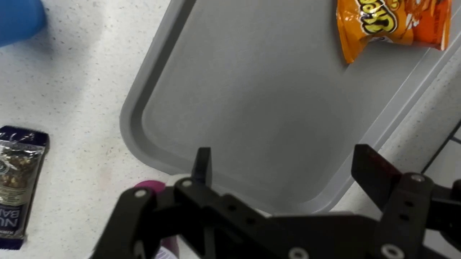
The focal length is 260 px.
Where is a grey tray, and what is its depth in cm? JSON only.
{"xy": [249, 90], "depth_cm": 30.6}
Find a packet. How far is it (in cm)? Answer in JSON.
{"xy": [23, 142], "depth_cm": 28.4}
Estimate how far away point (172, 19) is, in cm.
25.5
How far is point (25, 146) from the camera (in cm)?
28.5
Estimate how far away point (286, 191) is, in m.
0.368
